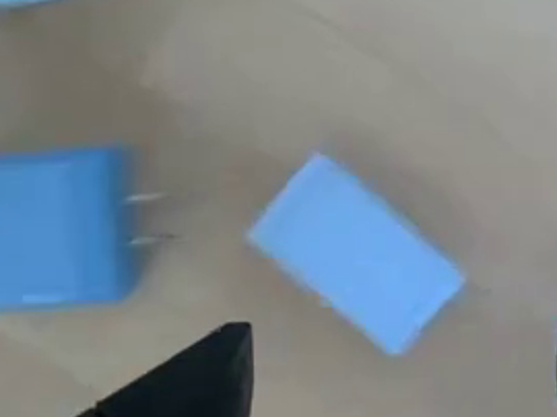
0.05 m wide hole, the pale block @ (x=357, y=279) pass or not
(Y/N)
=> Y
The pale block @ (x=357, y=279), length end to end? Measure in meters. Reply in plain English.
=> At its longest, the pale block @ (x=357, y=279) measures roughly 0.061 m.
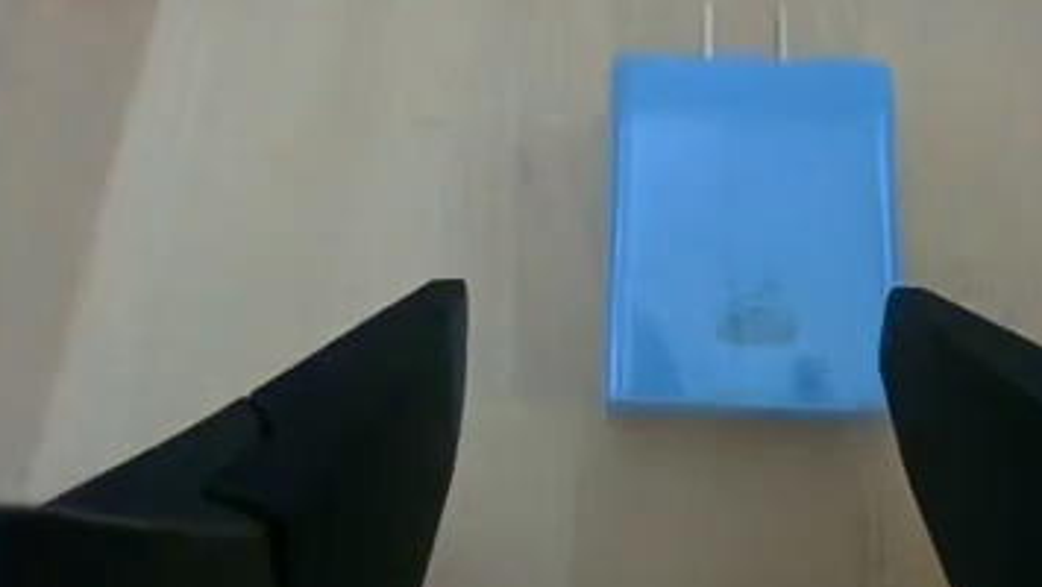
0.02 m wide hole, the blue plug block @ (x=752, y=236) pass or not
(Y/N)
=> N
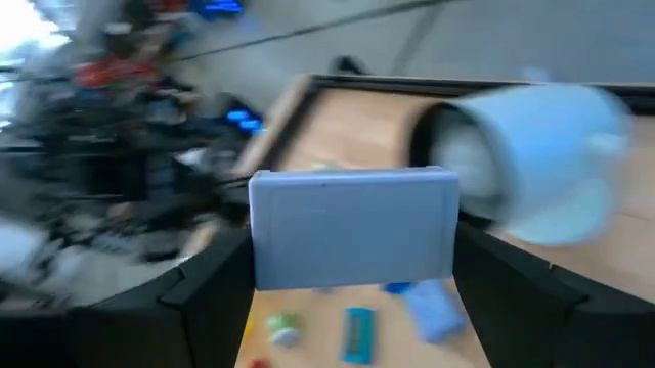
0.015 m wide hole, the lavender block @ (x=352, y=227) pass or not
(Y/N)
=> N
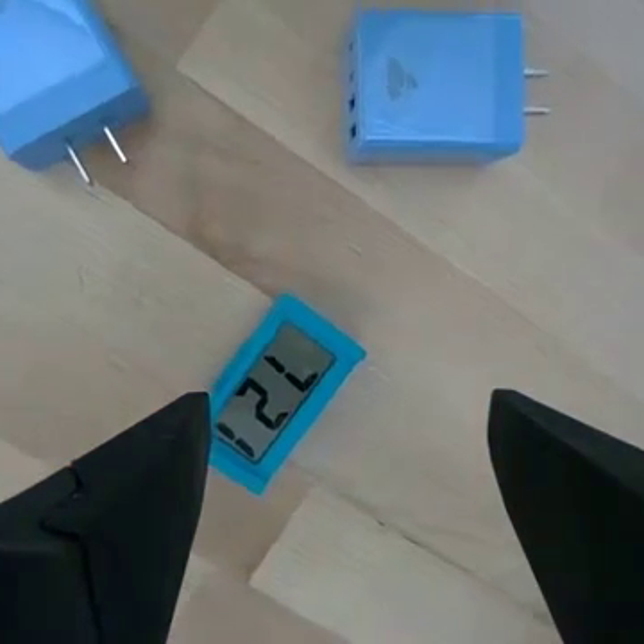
0.084 m wide hole, the digital display @ (x=281, y=389) pass or not
(Y/N)
=> Y
